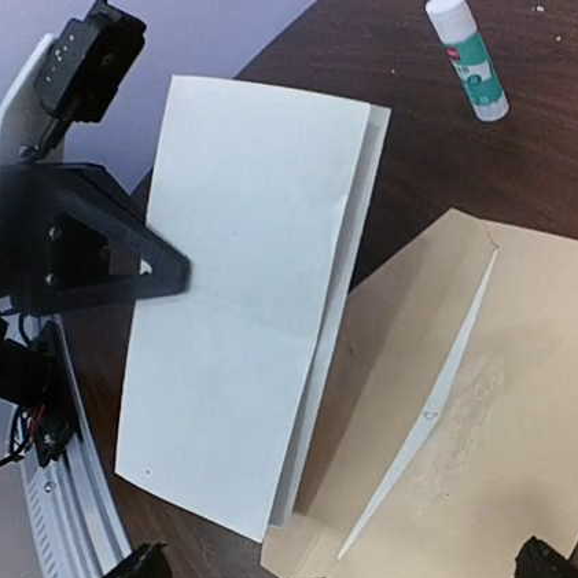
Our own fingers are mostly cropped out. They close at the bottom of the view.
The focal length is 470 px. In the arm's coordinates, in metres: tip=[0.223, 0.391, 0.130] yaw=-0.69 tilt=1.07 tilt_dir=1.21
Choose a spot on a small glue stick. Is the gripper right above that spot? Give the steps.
Small glue stick: pixel (452, 17)
Where the gripper would land: (476, 574)
Error right in the image ~ 0.067 m (measured parallel to the ground, though from here the point appears left of the landing spot)
Error up in the image ~ 0.255 m
Image right, in the arm's axes = (cos(yaw), sin(yaw)) = (cos(-0.69), sin(-0.69)) = (0.771, -0.637)
Image up, in the arm's axes = (-sin(yaw), cos(yaw)) = (0.637, 0.771)
Move = error right * image right + error up * image up = 0.067 * (0.771, -0.637) + 0.255 * (0.637, 0.771) = (0.214, 0.154) m
Target = tip + move = (0.223, 0.391) + (0.214, 0.154) = (0.437, 0.545) m
Length of the move = sqrt(0.214**2 + 0.154**2) = 0.264 m
Lined up (within 0.02 m)? 0.264 >= 0.02, so no
